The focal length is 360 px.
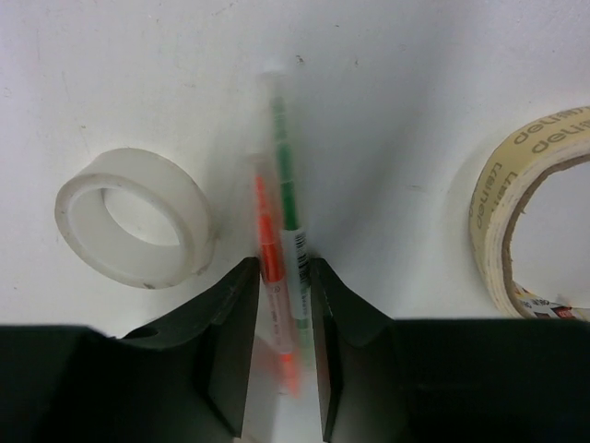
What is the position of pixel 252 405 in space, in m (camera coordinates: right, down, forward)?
(-0.028, 0.111, 0.222)

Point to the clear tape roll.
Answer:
(134, 217)

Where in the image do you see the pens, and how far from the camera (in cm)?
(296, 254), 14.2 cm

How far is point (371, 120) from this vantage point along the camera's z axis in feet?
0.375

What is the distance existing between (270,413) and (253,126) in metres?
0.186

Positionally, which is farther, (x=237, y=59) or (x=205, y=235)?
(x=205, y=235)

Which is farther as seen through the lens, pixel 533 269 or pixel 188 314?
pixel 533 269

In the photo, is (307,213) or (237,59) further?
(307,213)

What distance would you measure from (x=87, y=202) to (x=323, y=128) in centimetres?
9.1

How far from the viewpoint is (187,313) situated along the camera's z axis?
0.088 meters

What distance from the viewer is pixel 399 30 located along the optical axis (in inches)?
3.91

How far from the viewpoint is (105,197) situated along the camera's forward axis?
14.1 cm

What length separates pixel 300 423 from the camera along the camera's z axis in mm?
231

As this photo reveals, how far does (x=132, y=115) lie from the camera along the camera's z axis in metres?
0.120

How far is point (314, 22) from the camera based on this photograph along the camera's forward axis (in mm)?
100

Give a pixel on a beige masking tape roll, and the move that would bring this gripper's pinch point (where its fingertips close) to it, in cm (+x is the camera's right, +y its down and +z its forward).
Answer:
(516, 212), offset (7.2, -2.1, -4.1)

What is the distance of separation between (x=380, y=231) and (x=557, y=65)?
7.4cm

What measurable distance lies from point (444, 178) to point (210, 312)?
89mm

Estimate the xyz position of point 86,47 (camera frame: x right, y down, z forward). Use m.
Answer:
(-0.065, -0.055, 0.109)

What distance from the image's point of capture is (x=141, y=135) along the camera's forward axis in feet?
0.407
